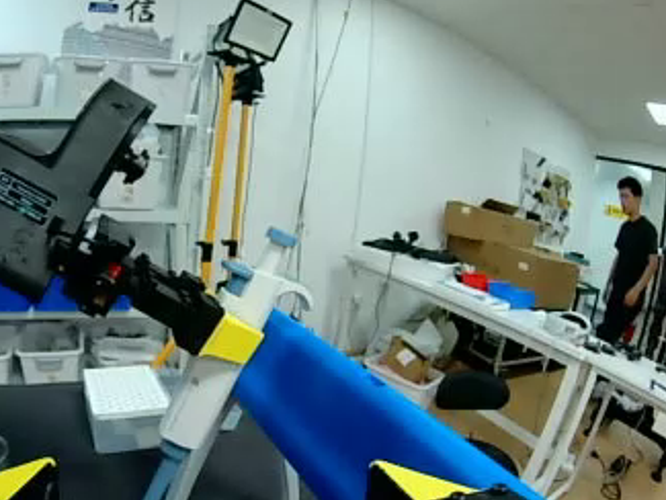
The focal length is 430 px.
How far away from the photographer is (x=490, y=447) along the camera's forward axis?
1.365m

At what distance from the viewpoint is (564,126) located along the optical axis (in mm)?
4442

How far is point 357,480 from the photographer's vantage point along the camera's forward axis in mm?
182

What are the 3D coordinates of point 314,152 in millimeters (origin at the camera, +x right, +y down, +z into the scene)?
(-97, -609, 2680)

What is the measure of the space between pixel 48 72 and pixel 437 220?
2839mm

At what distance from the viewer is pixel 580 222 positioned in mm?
4869

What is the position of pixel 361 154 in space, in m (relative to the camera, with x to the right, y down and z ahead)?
(0.212, -0.640, 2.885)

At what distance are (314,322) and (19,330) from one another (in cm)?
184.2

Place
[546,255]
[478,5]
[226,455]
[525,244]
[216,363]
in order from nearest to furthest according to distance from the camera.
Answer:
1. [216,363]
2. [226,455]
3. [478,5]
4. [546,255]
5. [525,244]

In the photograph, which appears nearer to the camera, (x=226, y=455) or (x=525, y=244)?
(x=226, y=455)

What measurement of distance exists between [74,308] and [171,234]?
2.513ft

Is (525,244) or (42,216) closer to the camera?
(42,216)

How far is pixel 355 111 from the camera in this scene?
2.811m

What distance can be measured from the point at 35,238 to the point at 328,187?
2647 millimetres

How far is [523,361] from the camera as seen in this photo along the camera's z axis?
309.2cm

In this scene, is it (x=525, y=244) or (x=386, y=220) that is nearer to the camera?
(x=386, y=220)

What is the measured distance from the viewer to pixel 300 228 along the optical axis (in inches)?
104.96

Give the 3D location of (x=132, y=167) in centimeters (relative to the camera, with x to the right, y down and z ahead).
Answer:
(-9.9, -4.5, 20.0)

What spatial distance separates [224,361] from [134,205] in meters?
1.564

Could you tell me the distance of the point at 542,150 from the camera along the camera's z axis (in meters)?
4.196

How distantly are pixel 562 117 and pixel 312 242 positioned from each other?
3.658 metres

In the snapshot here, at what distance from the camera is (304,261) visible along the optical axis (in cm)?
275.8

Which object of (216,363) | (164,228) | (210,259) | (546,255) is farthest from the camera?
(546,255)
